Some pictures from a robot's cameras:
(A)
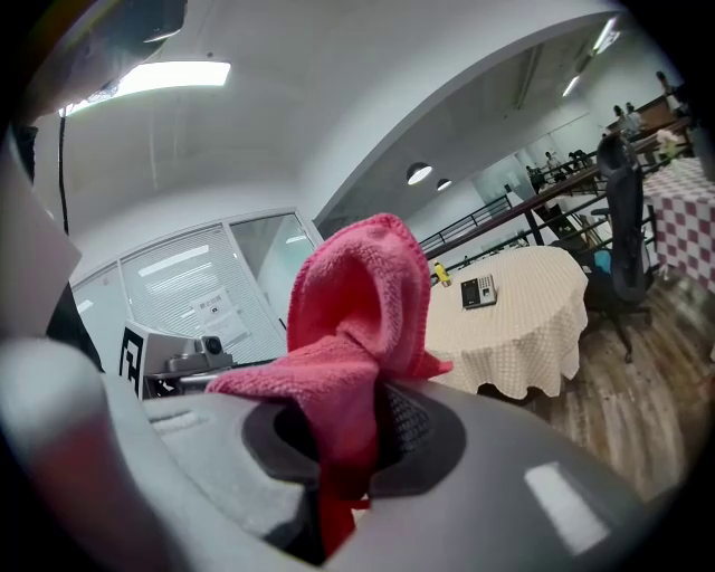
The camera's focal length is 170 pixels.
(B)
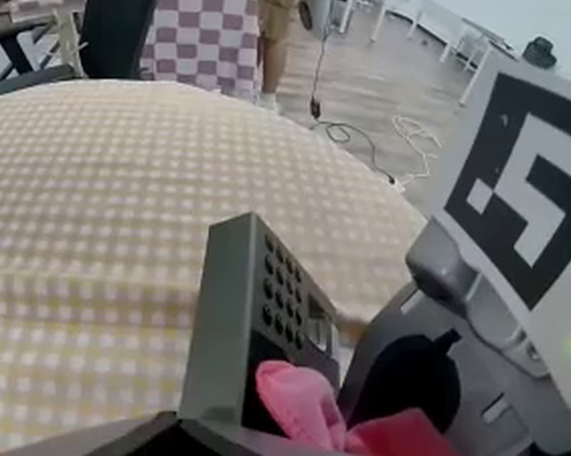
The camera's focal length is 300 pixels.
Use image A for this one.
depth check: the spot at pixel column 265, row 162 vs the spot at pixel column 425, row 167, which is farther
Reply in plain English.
Given the spot at pixel column 265, row 162 and the spot at pixel column 425, row 167, the farther one from the lens is the spot at pixel column 425, row 167.
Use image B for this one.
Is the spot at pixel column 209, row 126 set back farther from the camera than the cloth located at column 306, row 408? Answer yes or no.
yes
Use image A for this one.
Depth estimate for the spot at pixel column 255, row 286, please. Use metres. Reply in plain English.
The estimated depth of the spot at pixel column 255, row 286 from the camera is 1.72 metres.
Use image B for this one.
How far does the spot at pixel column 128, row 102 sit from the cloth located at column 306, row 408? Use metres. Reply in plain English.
The cloth located at column 306, row 408 and the spot at pixel column 128, row 102 sit about 0.47 metres from each other.
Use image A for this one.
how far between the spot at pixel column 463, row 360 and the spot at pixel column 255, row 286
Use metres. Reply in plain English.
A string stretched from the spot at pixel column 463, row 360 to the spot at pixel column 255, row 286 would measure 1.97 metres.
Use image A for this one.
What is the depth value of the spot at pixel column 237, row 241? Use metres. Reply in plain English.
Relative to the camera, the spot at pixel column 237, row 241 sits at a depth of 1.78 metres.
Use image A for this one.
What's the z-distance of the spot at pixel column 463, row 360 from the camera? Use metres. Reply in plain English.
By my estimate, the spot at pixel column 463, row 360 is 0.61 metres from the camera.
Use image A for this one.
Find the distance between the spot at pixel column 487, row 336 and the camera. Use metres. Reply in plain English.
In camera coordinates, the spot at pixel column 487, row 336 has a depth of 0.58 metres.
